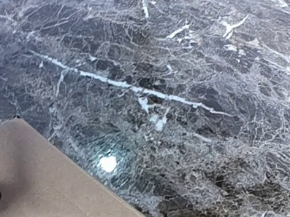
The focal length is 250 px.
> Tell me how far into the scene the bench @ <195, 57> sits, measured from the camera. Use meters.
0.283 meters.
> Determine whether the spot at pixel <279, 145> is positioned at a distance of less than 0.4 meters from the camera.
Yep.
